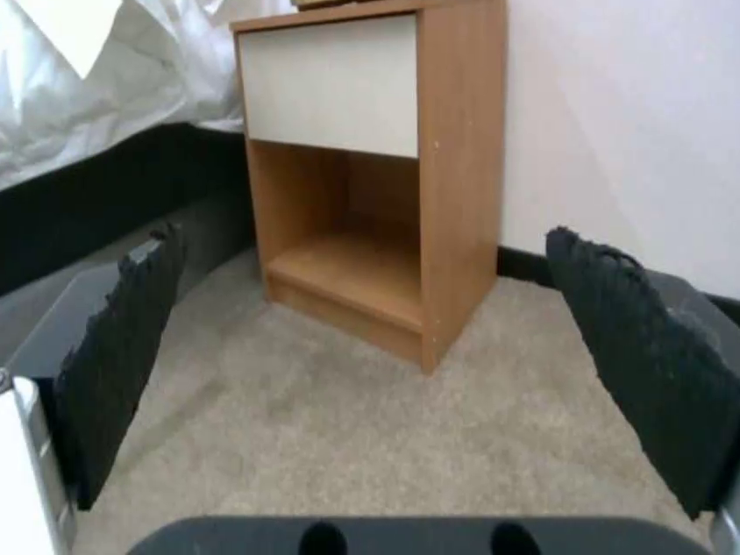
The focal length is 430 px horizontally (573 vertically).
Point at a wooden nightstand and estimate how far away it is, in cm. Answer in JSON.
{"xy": [373, 100], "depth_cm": 63.4}
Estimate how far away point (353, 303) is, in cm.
77.7
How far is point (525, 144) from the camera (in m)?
0.83
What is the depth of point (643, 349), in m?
0.09
